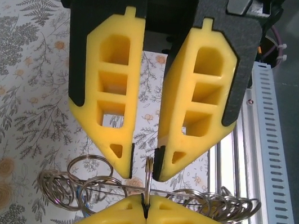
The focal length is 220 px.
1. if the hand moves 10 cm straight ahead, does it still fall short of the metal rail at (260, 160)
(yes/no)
Yes.
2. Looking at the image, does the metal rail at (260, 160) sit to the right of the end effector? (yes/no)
Yes.
